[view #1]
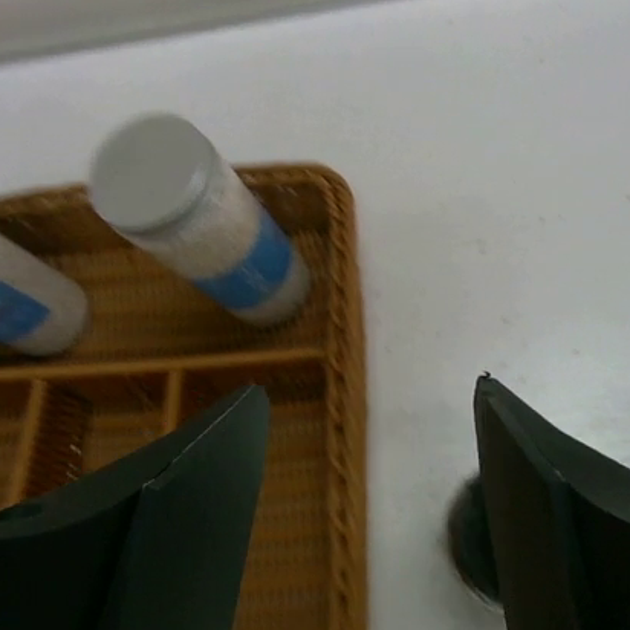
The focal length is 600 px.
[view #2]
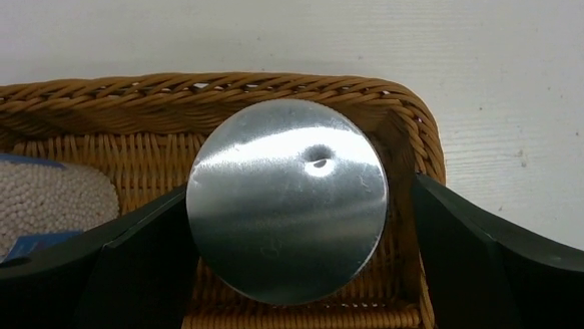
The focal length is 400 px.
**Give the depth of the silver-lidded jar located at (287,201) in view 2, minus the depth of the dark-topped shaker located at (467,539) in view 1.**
-5.1 in

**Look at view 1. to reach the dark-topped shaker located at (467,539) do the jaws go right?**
yes

